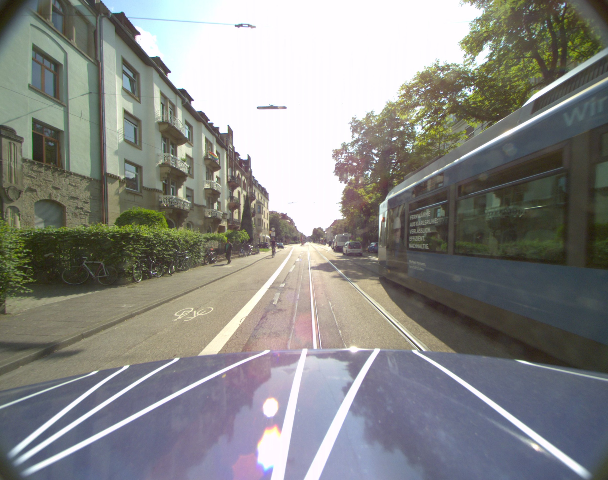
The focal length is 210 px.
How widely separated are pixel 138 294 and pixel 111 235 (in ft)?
8.21

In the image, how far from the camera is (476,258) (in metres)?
3.37

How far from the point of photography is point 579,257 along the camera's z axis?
6.84 ft

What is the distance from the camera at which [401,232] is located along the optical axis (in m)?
5.78

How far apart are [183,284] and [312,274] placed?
18.4 ft

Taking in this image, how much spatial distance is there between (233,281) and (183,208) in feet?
44.1

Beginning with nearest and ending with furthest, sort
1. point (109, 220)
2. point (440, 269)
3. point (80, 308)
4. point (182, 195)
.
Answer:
point (440, 269)
point (80, 308)
point (109, 220)
point (182, 195)

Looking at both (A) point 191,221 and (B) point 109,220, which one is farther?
(A) point 191,221

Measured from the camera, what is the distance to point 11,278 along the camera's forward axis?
14.6 ft

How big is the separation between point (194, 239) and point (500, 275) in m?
12.6

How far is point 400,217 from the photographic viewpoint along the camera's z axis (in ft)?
26.3

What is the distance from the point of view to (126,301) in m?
6.05

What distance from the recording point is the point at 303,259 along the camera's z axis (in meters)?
18.7

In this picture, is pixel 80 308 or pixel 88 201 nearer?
pixel 80 308

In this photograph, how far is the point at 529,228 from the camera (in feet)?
13.6

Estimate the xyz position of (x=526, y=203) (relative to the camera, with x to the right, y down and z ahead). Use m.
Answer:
(5.10, -0.89, 4.94)

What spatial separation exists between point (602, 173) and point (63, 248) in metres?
12.5

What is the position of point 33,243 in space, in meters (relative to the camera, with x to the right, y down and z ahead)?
(-9.36, 0.05, 7.36)

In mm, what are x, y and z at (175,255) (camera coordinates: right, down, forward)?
(-6461, 648, 10653)

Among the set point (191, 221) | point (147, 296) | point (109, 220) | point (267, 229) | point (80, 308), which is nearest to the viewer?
point (80, 308)

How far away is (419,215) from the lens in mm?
4997

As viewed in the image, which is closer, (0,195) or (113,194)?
(0,195)

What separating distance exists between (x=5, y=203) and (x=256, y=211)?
44798 mm
